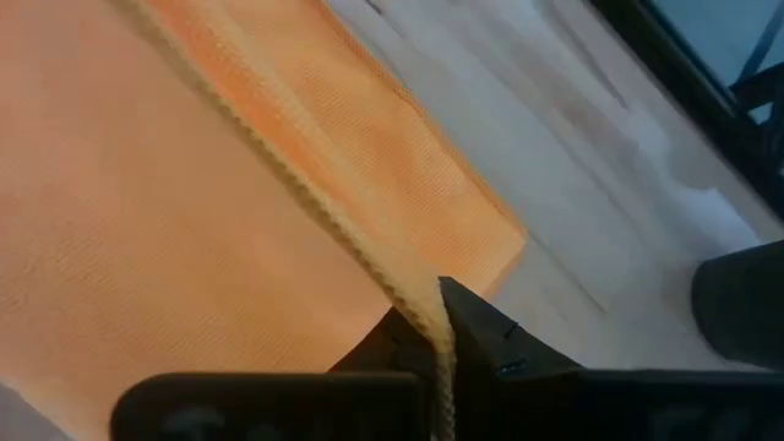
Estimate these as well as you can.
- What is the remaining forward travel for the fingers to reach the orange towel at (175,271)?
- Close to 0.043 m.
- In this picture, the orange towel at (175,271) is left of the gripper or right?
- From what I can see, left.
